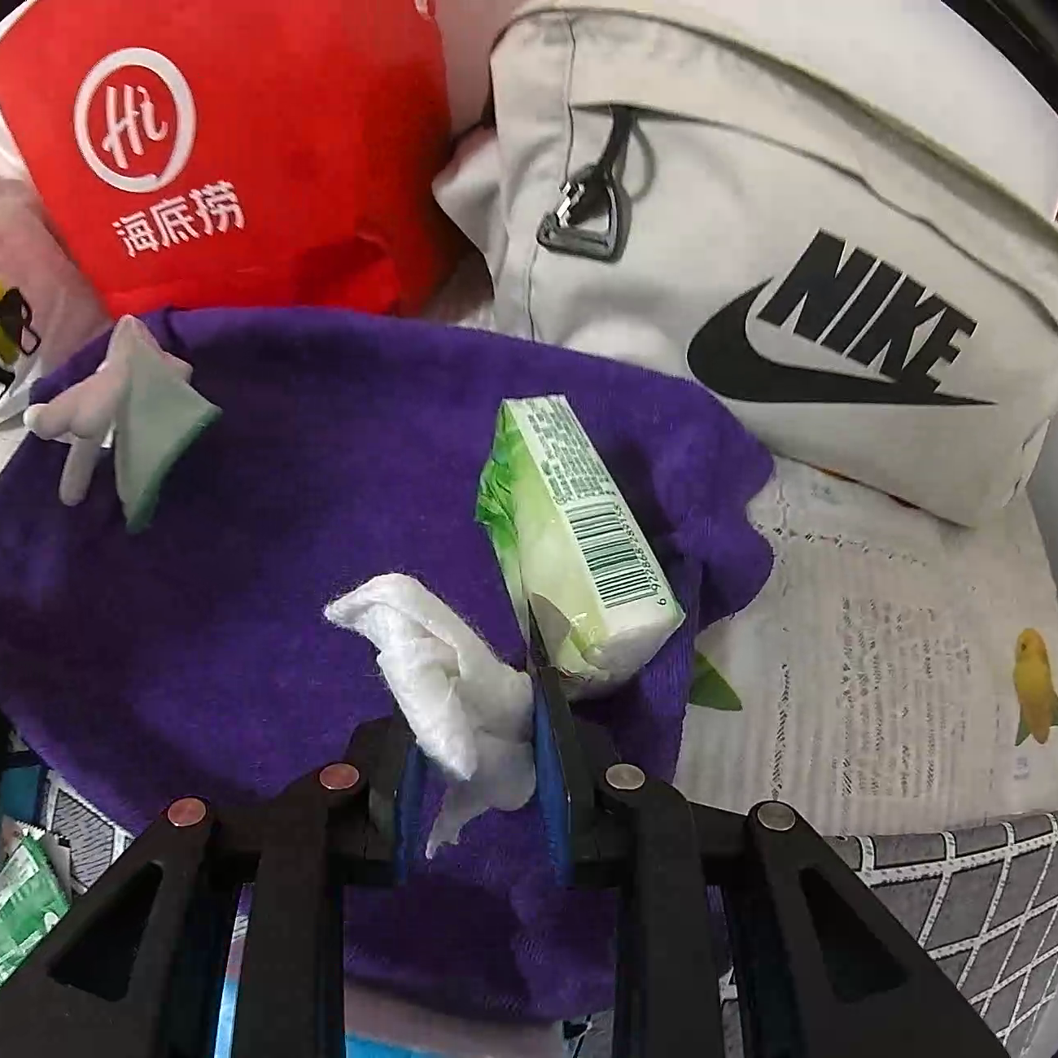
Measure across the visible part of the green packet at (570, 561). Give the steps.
True size ≈ 7.7 cm
Edges: (496, 421), (632, 676)
Size in the image = √((632 - 496)² + (676 - 421)²) = 289 px
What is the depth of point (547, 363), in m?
0.177
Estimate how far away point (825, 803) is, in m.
0.125
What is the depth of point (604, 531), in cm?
11.3
